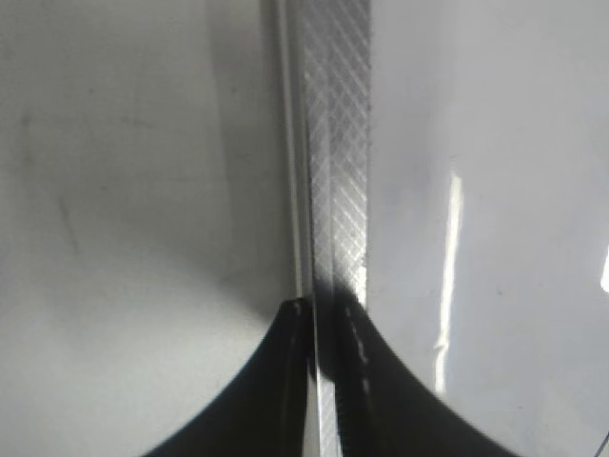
How much further away from here is the spot at (182,398) than the spot at (178,210)?
1. 0.116 meters 2. 0.027 meters 3. 0.044 meters 4. 0.071 meters

2. 0.027 meters

Distance of the spot at (131,45) from the lens?
1. 0.042 meters 2. 0.021 meters 3. 0.085 meters

3. 0.085 meters

From this vantage point, how far off is the spot at (507,258)?
1. 0.030 meters 2. 0.014 meters 3. 0.066 meters 4. 0.144 meters

4. 0.144 meters

